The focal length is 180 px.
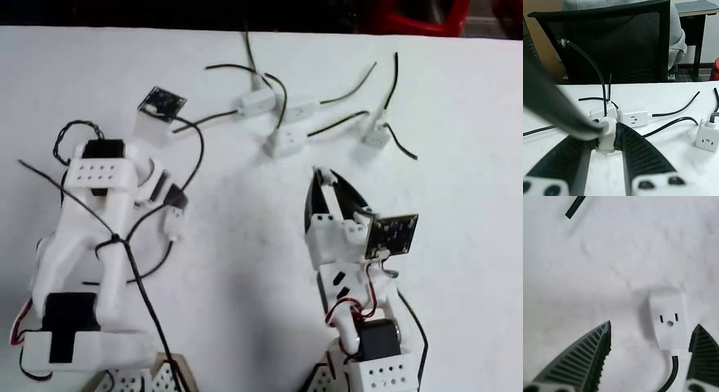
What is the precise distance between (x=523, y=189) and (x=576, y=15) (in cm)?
58.2

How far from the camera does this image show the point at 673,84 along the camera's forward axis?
454 millimetres

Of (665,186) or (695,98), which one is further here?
(695,98)

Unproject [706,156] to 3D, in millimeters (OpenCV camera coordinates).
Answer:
(121, 82, 272)

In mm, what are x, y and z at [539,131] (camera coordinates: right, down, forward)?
(-157, 65, 350)

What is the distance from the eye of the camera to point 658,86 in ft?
1.48

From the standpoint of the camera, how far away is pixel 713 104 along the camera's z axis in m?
0.37

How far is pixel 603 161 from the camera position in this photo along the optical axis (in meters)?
0.28

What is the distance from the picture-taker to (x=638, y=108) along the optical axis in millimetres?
338

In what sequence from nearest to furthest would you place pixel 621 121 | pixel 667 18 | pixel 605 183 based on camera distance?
pixel 605 183, pixel 621 121, pixel 667 18

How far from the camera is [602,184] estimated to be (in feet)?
0.82

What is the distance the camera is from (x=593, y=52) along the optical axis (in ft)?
2.16

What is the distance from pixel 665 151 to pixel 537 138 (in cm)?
23.7

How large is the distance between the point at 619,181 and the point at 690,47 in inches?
62.67

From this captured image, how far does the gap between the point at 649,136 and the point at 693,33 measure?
1294 millimetres

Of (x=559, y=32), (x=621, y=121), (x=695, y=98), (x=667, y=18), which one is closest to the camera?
(x=621, y=121)

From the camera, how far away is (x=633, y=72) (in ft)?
2.30

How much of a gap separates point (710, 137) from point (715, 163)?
0.04 meters

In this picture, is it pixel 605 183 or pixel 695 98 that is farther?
pixel 695 98

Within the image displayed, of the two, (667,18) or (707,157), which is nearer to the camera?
(707,157)

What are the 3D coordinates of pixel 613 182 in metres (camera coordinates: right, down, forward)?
(-0.011, 0.114, 0.252)

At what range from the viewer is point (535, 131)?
0.34m

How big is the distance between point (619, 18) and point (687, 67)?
4.305ft
